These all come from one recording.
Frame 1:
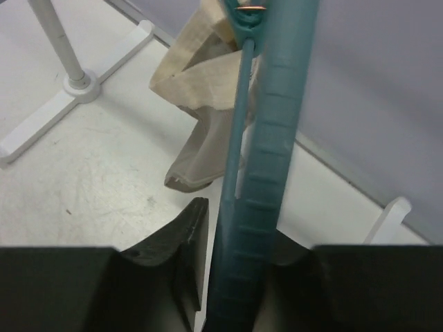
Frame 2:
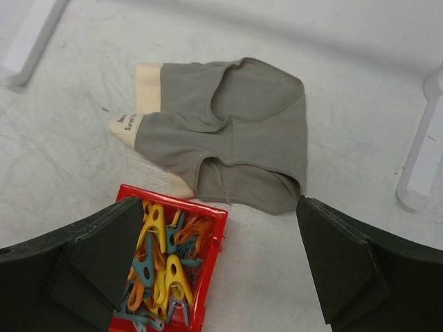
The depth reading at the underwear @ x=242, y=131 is 380 mm.
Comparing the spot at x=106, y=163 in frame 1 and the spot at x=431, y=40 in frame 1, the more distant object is the spot at x=106, y=163 in frame 1.
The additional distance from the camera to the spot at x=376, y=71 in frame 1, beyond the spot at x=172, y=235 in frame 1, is 272 mm.
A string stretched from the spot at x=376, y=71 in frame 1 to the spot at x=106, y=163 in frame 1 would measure 436 mm.
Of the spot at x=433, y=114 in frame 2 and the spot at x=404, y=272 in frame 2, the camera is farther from the spot at x=433, y=114 in frame 2.
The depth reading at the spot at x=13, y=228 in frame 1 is 415 mm.
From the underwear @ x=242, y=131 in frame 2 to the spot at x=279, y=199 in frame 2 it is 106 mm.
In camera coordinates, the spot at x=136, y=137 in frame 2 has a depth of 320 mm.
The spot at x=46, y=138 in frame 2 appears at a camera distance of 385 mm.
